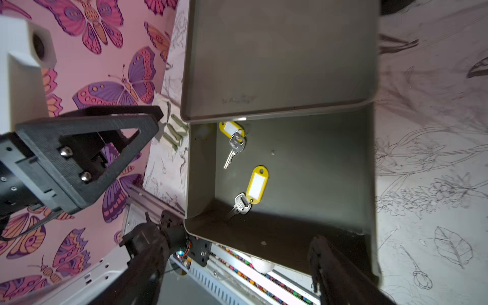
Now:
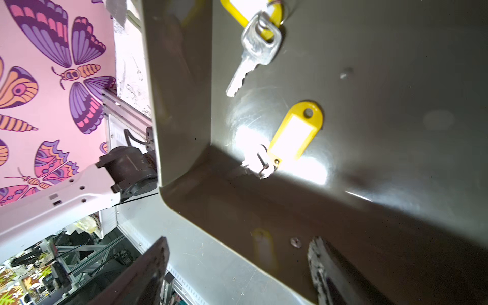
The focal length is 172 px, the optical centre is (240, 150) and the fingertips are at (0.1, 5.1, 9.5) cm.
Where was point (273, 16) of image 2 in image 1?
[241, 134]
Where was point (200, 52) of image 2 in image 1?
[211, 151]
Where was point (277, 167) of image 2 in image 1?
[252, 204]
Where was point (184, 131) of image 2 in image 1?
[202, 191]
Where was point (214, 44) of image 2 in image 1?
[217, 147]
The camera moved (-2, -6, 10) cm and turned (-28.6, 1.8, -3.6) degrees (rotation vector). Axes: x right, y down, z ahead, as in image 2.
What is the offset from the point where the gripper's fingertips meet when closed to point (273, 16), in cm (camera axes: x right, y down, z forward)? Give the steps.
In image 1: (241, 134)
Lens distortion: small
Corrected for the turn = (241, 134) rotated by (28.6, -1.8, 3.6) degrees = (239, 34)
Parallax in x = 239 - 273 = -34 px
Pixels from centre = 239 - 240 = -1 px
Depth = (focal length * move right - pixels from centre * move ahead) / parallax = (172 * (-2) - (-1) * 10) / (-34) = (-344 - (-10)) / (-34) = -334 / (-34) = 9.8 cm
Right of the camera ≈ 1.9 cm
Down from the camera ≈ -7.1 cm
From the fingertips = (right, down, depth) - fingertips = (1.9, -7.1, 9.8) - (0.1, 5.1, 9.5) = (1.8, -12.2, 0.3) cm
Is that point where the fingertips would close? no
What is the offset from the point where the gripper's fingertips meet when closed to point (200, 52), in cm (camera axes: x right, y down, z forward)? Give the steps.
In image 1: (211, 151)
Lens distortion: small
Corrected for the turn = (211, 151) rotated by (28.6, -1.8, 3.6) degrees = (204, 55)
Parallax in x = 204 - 200 = 4 px, too small to triangulate
Depth by eye ≈ 12.0 cm
Right of the camera ≈ -2.8 cm
Down from the camera ≈ -6.4 cm
From the fingertips = (right, down, depth) - fingertips = (-2.8, -6.4, 12.0) - (0.1, 5.1, 9.5) = (-2.9, -11.5, 2.5) cm
Is that point where the fingertips would close? no
